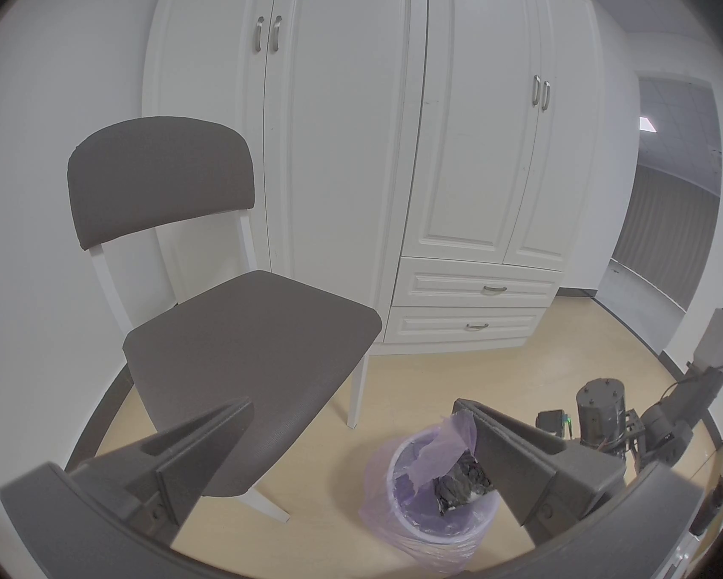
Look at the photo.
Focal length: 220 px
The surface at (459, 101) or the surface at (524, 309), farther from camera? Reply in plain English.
Out of the surface at (459, 101) and the surface at (524, 309), the one further from the camera is the surface at (524, 309).
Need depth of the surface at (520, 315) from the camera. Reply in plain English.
The surface at (520, 315) lies at roughly 87.8 cm from the camera.
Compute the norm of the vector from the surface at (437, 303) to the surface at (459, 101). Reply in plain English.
The distance of the surface at (437, 303) from the surface at (459, 101) is about 64.6 cm.
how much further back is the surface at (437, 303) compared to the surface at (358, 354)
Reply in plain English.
The depth of the surface at (437, 303) exceeds that of the surface at (358, 354) by 45.1 cm.
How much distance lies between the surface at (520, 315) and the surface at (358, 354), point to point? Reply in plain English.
distance from the surface at (520, 315) to the surface at (358, 354) is roughly 90.9 cm
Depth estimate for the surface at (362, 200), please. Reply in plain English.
Seen from the camera, the surface at (362, 200) lies at a depth of 58.4 cm.
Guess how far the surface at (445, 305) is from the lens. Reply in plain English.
In camera coordinates, the surface at (445, 305) has a depth of 79.7 cm.
